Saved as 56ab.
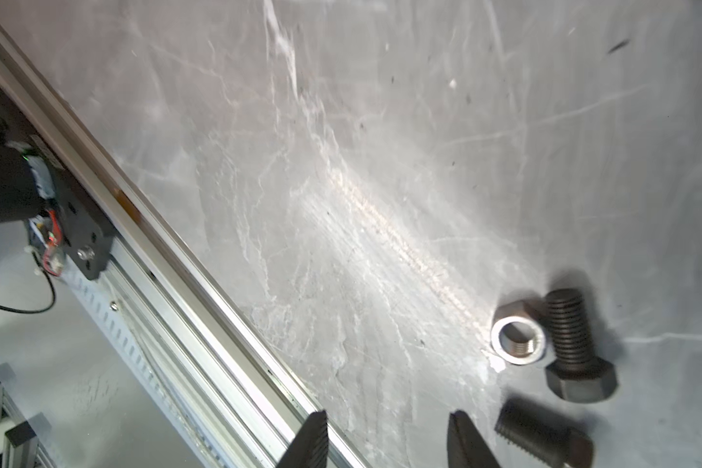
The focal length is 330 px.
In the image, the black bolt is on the right.
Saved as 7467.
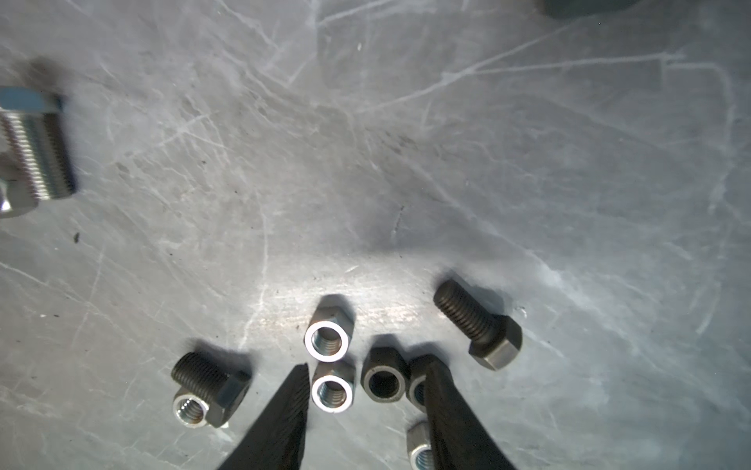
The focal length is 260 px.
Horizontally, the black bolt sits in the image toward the left.
